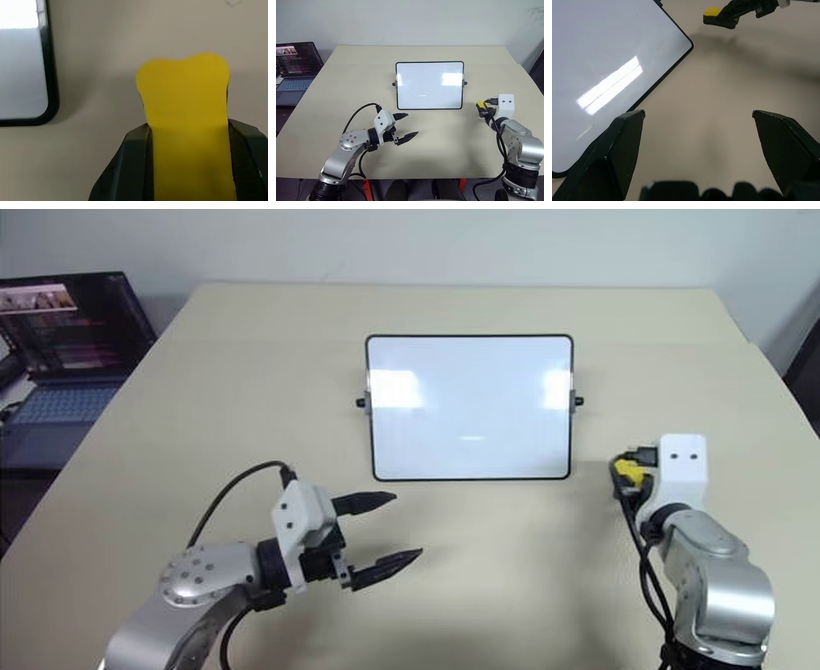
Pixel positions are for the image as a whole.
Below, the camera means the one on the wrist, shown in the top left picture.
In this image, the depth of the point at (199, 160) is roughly 8.6 centimetres.
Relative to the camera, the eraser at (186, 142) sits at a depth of 8.7 centimetres.
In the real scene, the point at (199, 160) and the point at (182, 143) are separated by 0.8 centimetres, point to point.
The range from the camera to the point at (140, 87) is 9.7 centimetres.
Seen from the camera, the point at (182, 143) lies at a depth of 8.8 centimetres.
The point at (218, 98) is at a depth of 9.0 centimetres.
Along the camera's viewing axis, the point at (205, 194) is 8.3 centimetres out.
